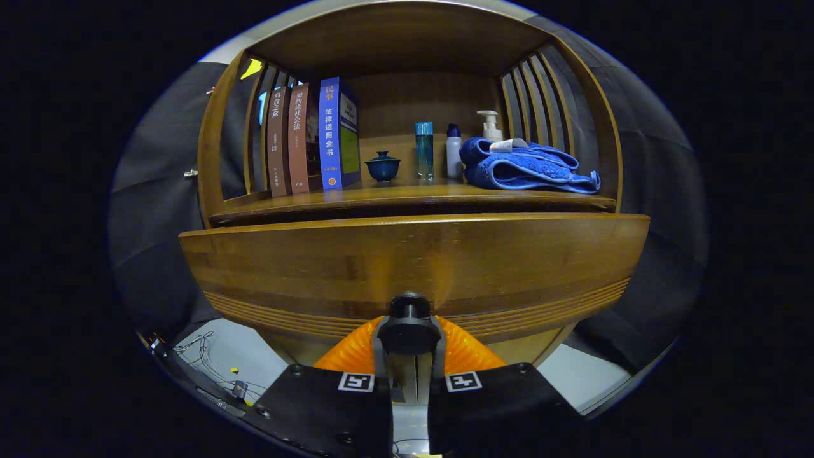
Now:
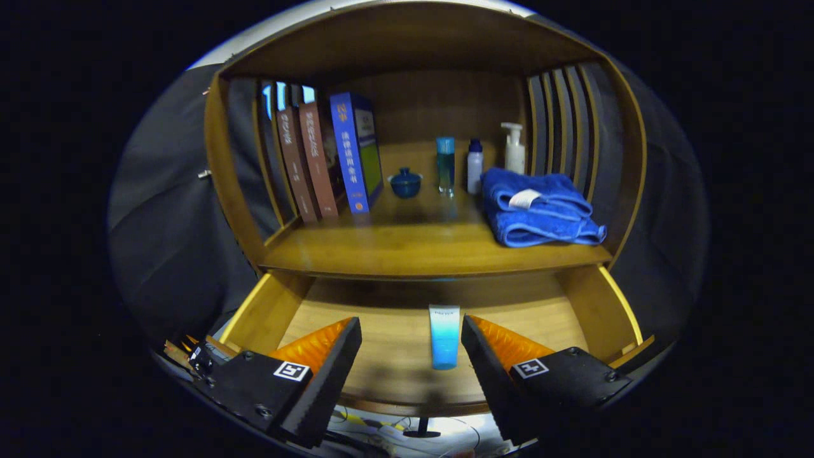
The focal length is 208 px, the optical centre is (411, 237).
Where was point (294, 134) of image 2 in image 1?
[282, 109]
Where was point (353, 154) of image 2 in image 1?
[333, 129]
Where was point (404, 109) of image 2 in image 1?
[386, 105]
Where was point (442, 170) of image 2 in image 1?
[421, 157]
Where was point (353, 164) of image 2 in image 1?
[331, 138]
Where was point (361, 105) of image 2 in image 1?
[347, 93]
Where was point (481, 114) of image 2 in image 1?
[459, 110]
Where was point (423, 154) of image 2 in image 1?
[402, 146]
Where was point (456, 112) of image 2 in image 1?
[435, 108]
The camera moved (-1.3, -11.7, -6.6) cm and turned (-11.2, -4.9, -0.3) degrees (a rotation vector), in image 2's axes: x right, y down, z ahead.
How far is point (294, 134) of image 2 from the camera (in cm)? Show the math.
In image 1: (282, 109)
Lens distortion: too large to triangulate
Depth ≈ 29.2 cm
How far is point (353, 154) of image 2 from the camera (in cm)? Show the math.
In image 1: (333, 129)
Lens distortion: too large to triangulate
Depth ≈ 34.7 cm
